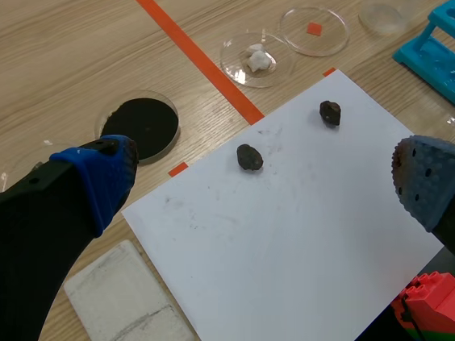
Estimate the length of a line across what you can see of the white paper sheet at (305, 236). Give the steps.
Physical span ≈ 21.1 cm
Opposite edges: (239, 135), (366, 327)
Span in the image = √((366 - 239)² + (327 - 135)²) = 230 px
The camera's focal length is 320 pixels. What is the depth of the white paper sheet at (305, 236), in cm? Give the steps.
Depth = focal length · physical span / span in the image = 320 · 21.1 / 230 = 29.4 cm
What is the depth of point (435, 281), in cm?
24.4
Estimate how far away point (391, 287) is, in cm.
27.5
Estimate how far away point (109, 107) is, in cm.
35.5
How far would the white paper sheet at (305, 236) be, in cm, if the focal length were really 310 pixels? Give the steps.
Depth = focal length · physical span / span in the image = 310 · 21.1 / 230 = 28.4 cm
